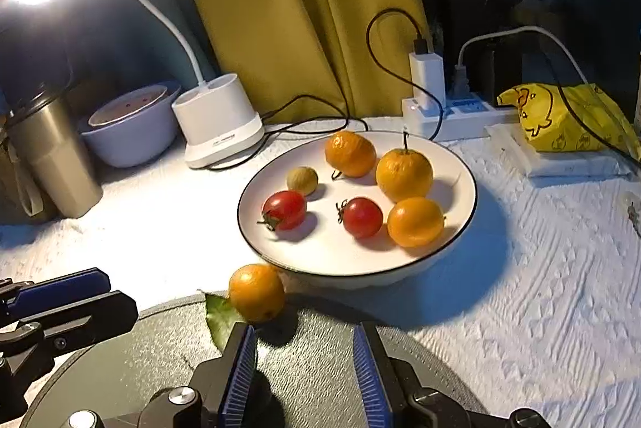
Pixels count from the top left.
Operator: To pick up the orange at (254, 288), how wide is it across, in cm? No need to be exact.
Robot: That'd be about 3 cm.
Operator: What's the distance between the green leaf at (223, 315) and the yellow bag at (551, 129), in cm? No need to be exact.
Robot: I get 30 cm.
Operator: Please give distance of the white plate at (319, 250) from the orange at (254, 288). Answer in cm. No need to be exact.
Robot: 6 cm or so.
